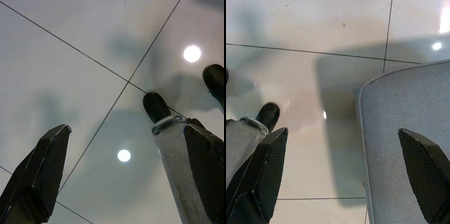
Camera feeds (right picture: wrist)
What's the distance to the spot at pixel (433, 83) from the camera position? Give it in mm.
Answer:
approx. 374 mm
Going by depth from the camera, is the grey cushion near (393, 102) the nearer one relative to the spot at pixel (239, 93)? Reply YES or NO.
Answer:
YES
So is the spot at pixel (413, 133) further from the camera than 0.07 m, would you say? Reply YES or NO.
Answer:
YES
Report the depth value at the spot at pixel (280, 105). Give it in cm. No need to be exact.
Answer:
approx. 63 cm
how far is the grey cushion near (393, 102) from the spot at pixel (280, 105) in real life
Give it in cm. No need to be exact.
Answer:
approx. 41 cm
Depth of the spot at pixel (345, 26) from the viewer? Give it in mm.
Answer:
approx. 622 mm
